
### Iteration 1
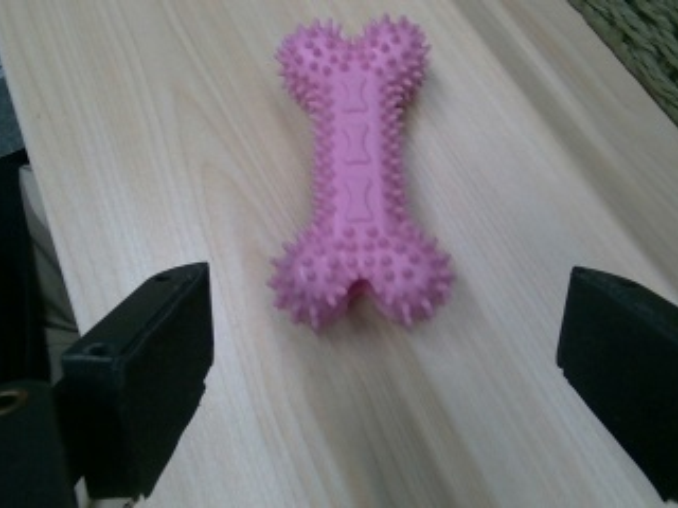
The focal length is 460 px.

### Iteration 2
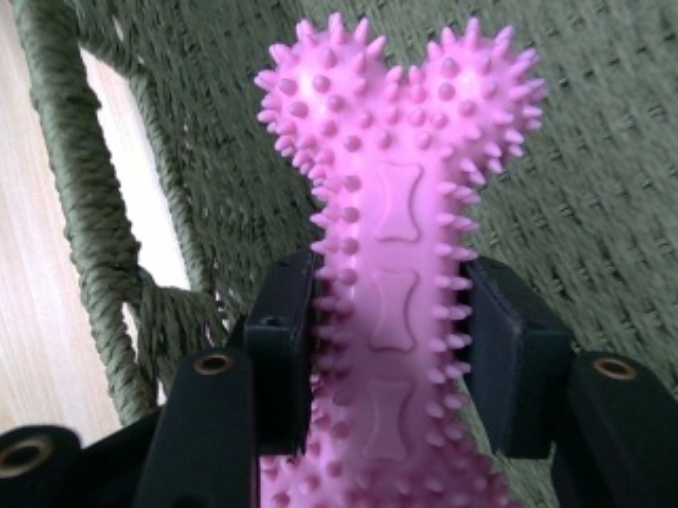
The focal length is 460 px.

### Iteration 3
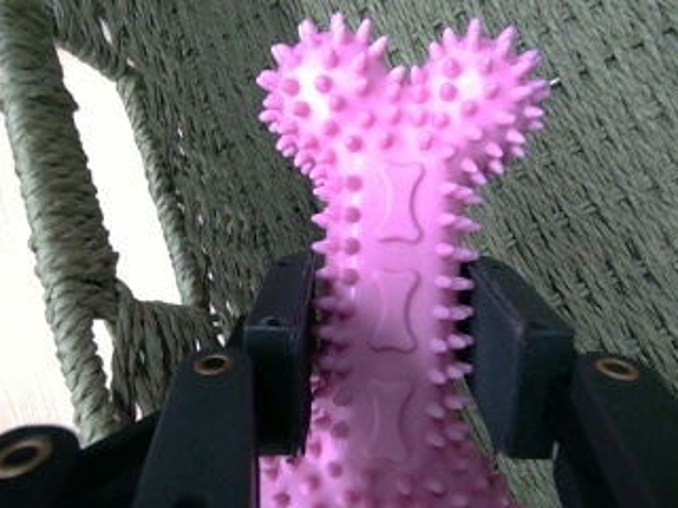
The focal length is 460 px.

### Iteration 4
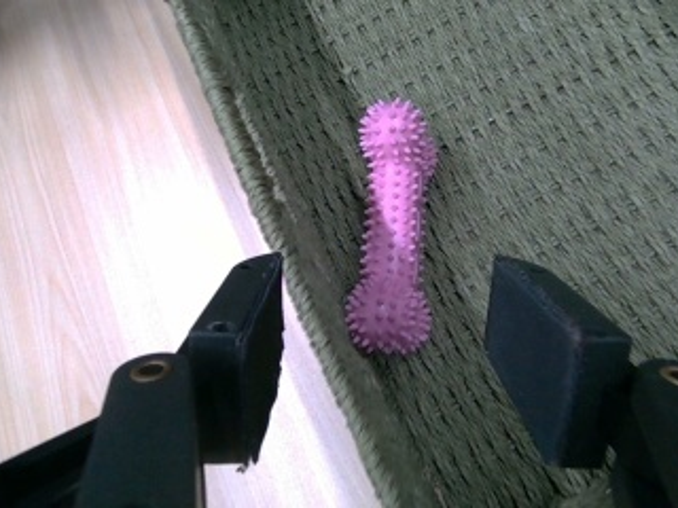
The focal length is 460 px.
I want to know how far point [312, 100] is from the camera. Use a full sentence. From the look of it, point [312, 100] is 28.9 centimeters from the camera.
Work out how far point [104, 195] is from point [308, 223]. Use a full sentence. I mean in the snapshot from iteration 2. The distance of point [104, 195] from point [308, 223] is about 10.9 centimeters.
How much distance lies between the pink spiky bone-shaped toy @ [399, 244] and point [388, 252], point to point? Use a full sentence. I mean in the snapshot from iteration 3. The direct distance between the pink spiky bone-shaped toy @ [399, 244] and point [388, 252] works out to 0.2 centimeters.
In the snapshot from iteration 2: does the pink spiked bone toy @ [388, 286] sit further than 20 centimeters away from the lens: No.
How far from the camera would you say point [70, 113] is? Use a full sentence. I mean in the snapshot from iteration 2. The camera's distance to point [70, 113] comes out to 11.1 centimeters.
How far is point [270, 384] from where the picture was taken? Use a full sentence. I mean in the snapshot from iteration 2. In camera coordinates, point [270, 384] has a depth of 6.8 centimeters.
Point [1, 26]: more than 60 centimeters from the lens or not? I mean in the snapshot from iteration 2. No.
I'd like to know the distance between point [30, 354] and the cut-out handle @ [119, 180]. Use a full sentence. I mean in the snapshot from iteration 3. Point [30, 354] and the cut-out handle @ [119, 180] sit about 10.5 centimeters from each other.
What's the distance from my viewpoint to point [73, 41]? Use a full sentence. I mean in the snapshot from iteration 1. Measured from the camera, point [73, 41] is 21.8 centimeters away.
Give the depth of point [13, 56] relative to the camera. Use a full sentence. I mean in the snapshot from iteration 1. From the lens, point [13, 56] is about 21.8 centimeters away.
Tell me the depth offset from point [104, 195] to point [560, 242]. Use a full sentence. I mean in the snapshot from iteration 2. Along the optical axis, point [560, 242] lies beyond point [104, 195] by 7.6 centimeters.
